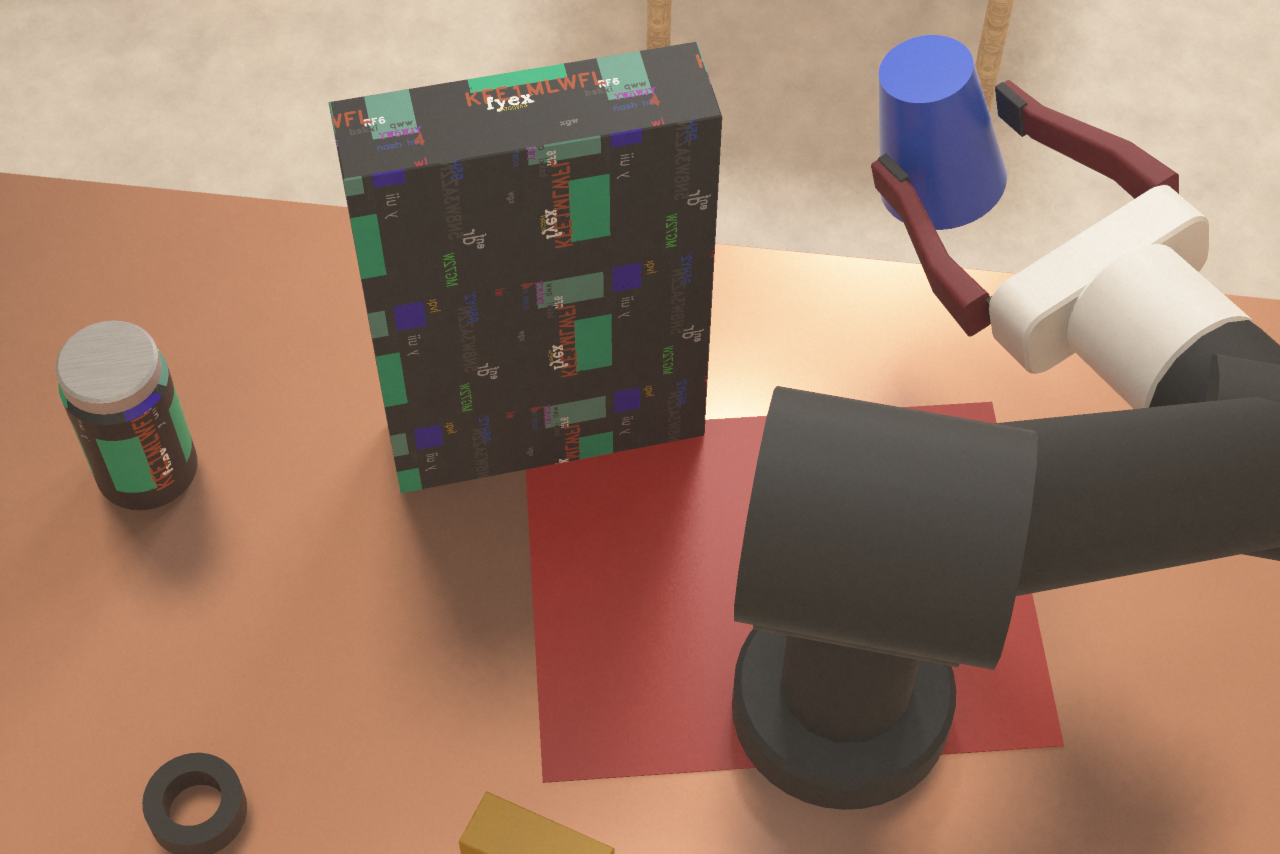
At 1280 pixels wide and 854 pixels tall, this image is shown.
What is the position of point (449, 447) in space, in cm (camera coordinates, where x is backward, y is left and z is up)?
(-120.0, 11.4, -1.2)

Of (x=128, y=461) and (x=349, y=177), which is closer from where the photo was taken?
(x=349, y=177)

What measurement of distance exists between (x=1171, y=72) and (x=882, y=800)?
1.57 meters

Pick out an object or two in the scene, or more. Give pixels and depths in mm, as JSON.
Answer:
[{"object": "cup", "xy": [940, 130], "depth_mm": 1121}]

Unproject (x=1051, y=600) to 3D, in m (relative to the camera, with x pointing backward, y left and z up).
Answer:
(-1.193, -0.244, -0.103)

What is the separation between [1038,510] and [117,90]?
1869 mm

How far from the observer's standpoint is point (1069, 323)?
1044mm

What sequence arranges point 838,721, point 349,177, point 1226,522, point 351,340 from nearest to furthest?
1. point 1226,522
2. point 349,177
3. point 838,721
4. point 351,340

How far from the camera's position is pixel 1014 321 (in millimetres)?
1044

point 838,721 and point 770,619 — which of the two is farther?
point 838,721

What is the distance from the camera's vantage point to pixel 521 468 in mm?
1237

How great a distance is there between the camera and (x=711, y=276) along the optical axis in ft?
3.67

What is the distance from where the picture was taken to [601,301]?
1114mm

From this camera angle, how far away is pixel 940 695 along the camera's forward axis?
3.670ft

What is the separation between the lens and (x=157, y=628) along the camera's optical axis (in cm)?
118.0

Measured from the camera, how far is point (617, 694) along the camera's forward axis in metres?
1.16

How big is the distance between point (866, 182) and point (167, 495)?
1309mm

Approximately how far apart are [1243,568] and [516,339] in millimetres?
457
